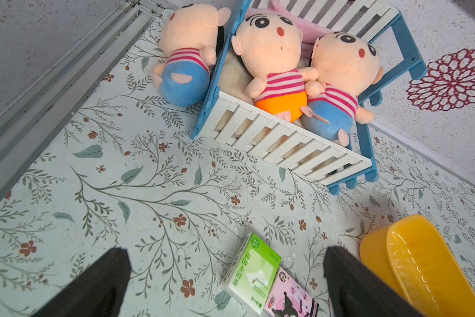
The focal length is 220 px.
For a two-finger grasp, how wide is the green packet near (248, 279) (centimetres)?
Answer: roughly 6 cm
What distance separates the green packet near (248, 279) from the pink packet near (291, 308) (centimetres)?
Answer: roughly 7 cm
